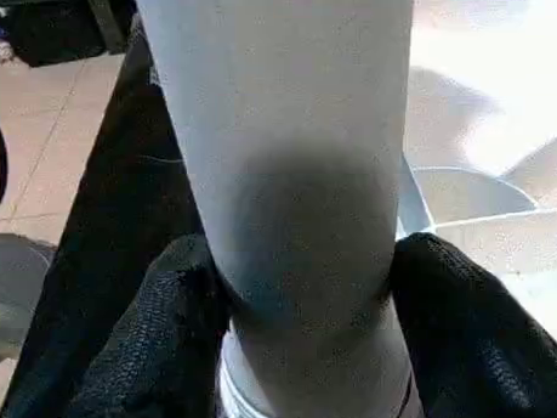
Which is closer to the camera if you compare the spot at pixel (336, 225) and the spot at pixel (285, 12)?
spot at pixel (285, 12)
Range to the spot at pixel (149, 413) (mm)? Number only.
65
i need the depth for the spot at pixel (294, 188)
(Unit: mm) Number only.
73
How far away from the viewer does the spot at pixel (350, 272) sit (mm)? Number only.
85
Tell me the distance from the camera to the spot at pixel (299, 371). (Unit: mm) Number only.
99
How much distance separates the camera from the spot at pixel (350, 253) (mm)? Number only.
82
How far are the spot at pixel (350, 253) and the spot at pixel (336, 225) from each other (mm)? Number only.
7
